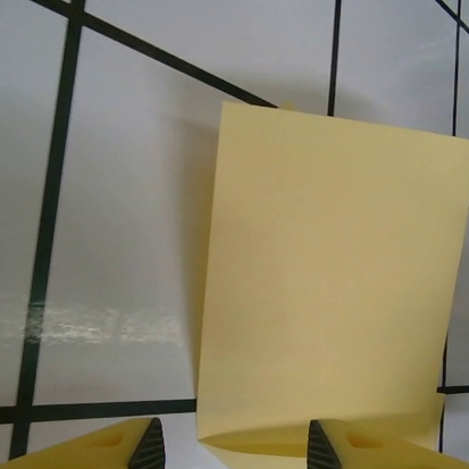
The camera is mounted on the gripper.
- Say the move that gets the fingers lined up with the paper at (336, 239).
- Before approaching the paper, the arm must first move 1.3 in to the right and 0.7 in up.
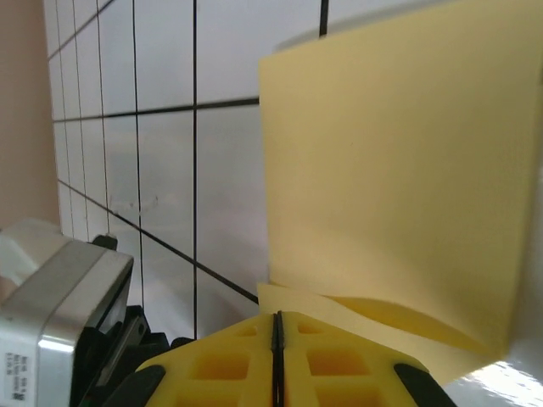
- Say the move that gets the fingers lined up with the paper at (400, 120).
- Before approaching the paper at (400, 120), the arm must first move 1.5 in to the right and 1.9 in up.
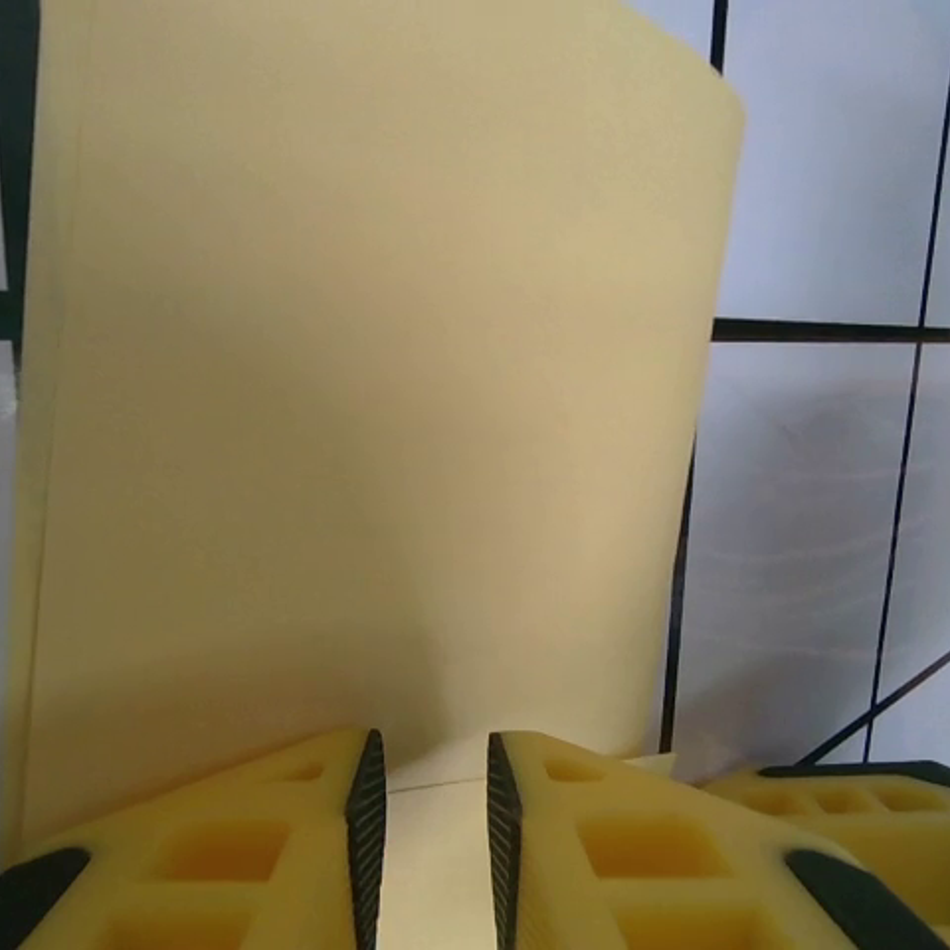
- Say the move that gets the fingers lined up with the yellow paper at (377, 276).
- Before approaching the yellow paper at (377, 276), the arm must first move 0.3 in to the left and 2.1 in up.
